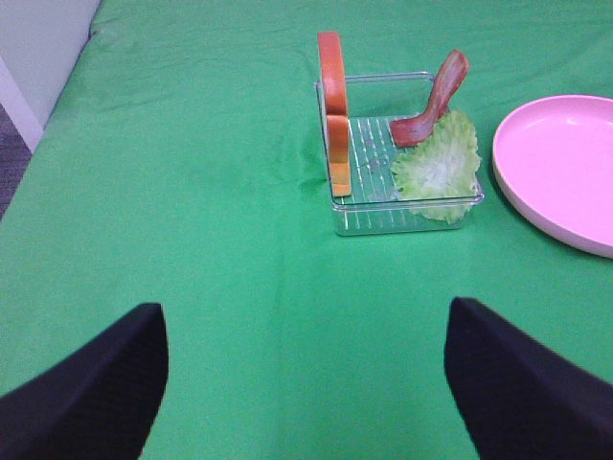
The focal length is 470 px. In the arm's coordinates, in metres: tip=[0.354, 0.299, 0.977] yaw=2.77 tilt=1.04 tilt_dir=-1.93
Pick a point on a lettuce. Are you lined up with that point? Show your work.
Lettuce: at (439, 168)
Where the gripper would land, going straight down: below the picture
Error right in the picture ~ 0.137 m
Error up in the picture ~ 0.281 m
Picture right, in the arm's axes = (cos(yaw), sin(yaw)) = (cos(2.77), sin(2.77)) = (-0.932, 0.363)
Picture up, in the arm's axes = (-sin(yaw), cos(yaw)) = (-0.363, -0.932)
Move = error right * picture right + error up * picture up = 0.137 * (-0.932, 0.363) + 0.281 * (-0.363, -0.932) = (-0.230, -0.212) m
Goal = tip + move = (0.354, 0.299) + (-0.230, -0.212) = (0.124, 0.087) m
Distance to move = sqrt((-0.230)**2 + (-0.212)**2) = 0.313 m
Lined up (within 0.02 m)? 0.313 >= 0.02, so no
